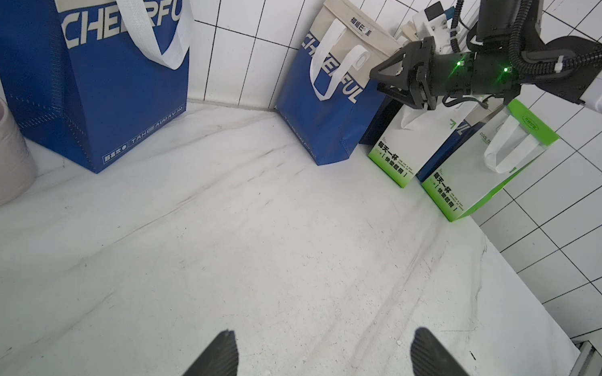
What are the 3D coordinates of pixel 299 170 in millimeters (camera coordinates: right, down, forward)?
(-1, -33, 548)

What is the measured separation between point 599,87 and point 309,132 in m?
0.43

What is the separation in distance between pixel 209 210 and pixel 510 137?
1.994 feet

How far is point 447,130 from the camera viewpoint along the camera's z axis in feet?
1.88

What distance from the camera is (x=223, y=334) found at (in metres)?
0.09

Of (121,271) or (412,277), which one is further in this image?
(412,277)

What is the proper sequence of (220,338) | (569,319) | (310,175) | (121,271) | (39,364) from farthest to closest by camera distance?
1. (569,319)
2. (310,175)
3. (121,271)
4. (39,364)
5. (220,338)

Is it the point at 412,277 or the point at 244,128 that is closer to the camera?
the point at 412,277

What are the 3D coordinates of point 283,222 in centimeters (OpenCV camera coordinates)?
(-2.7, 5.4, 44.4)

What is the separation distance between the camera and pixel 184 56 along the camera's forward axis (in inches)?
17.17

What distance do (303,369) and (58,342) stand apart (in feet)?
0.79

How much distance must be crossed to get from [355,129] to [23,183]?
50.4 centimetres

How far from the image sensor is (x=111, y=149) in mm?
374

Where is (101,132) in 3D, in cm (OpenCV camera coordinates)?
(-24.5, -6.5, 34.6)

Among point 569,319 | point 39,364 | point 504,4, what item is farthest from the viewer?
point 569,319

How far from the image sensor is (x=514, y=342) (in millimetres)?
493

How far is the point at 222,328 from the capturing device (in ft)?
1.02

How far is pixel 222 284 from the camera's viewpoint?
0.34 meters

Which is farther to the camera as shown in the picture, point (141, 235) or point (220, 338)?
point (141, 235)

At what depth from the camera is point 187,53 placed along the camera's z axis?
43.9cm

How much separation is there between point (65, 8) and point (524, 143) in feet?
2.38

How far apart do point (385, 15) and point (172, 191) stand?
1.970 ft

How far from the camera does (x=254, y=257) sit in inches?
15.13
